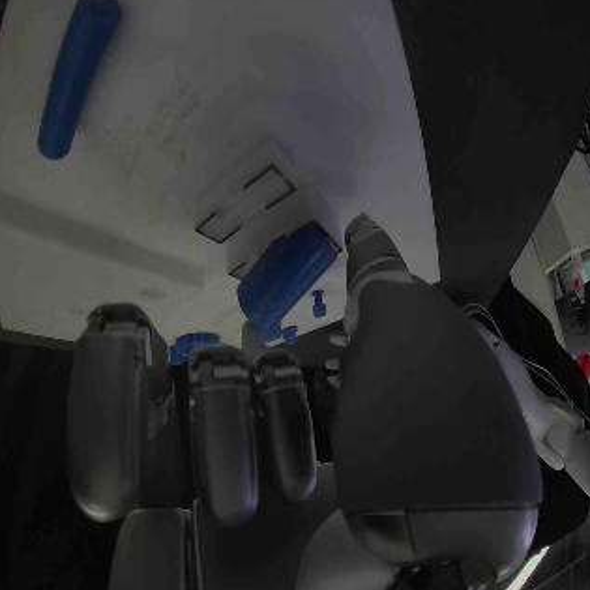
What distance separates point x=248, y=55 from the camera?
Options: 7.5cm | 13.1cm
7.5cm
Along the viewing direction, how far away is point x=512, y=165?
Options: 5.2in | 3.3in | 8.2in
5.2in
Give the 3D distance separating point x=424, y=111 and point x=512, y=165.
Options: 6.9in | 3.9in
3.9in
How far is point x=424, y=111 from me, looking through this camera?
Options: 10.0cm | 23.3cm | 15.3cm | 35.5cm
10.0cm
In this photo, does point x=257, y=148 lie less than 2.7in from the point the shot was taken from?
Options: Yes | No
No
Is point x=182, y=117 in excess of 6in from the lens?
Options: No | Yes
No
